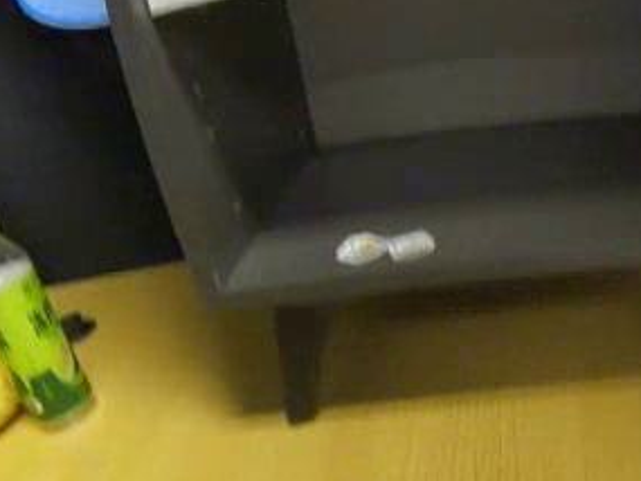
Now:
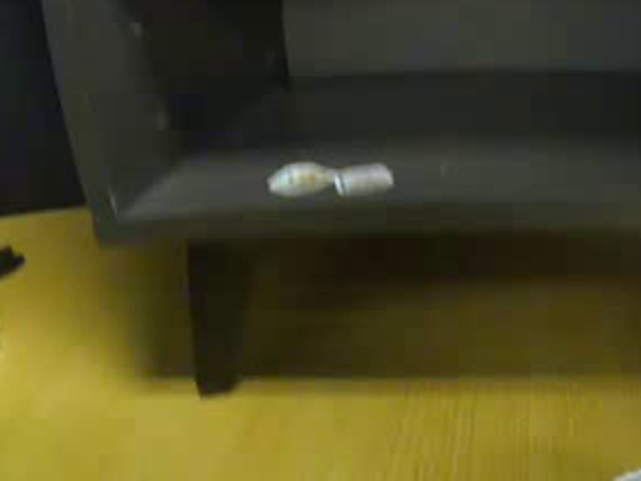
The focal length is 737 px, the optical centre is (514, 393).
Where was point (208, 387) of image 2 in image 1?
[295, 419]
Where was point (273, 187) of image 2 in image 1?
[341, 258]
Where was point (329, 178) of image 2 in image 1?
[384, 246]
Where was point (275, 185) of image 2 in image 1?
[342, 256]
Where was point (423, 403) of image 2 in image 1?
[476, 415]
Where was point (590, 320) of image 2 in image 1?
[600, 336]
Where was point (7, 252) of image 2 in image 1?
[78, 317]
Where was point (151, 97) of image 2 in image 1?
[228, 188]
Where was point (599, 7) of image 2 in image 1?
[576, 62]
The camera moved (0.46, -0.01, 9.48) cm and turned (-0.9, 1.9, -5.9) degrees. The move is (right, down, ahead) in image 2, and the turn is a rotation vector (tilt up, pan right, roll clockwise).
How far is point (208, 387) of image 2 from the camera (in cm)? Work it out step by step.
Match in image 1: (295, 419)
Lens distortion: too large to triangulate
Depth ≈ 36.3 cm
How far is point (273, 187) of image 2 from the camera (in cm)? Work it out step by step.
Match in image 1: (341, 258)
Lens distortion: too large to triangulate
Depth ≈ 30.3 cm
